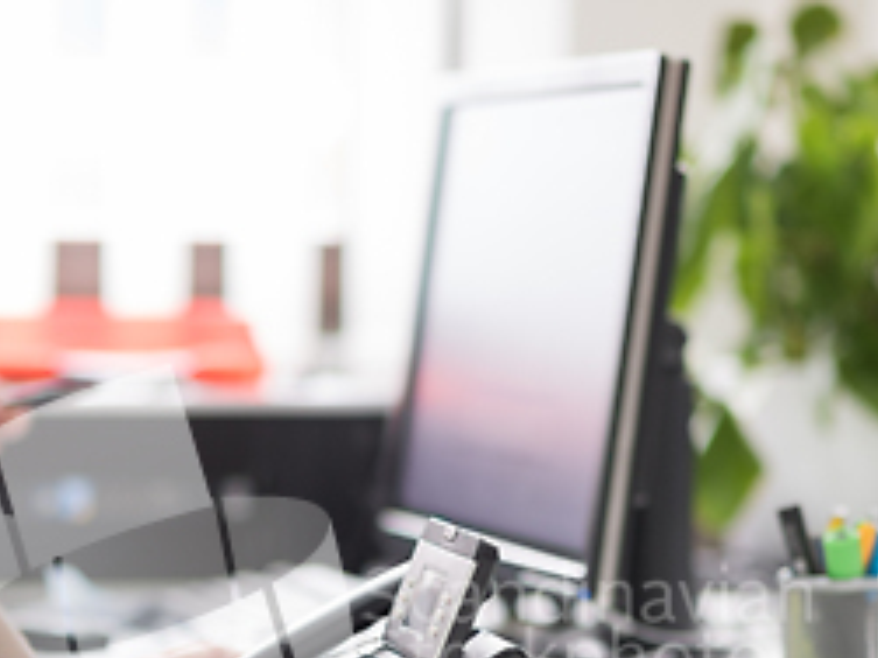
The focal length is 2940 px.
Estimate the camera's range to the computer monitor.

About 2.2 m.

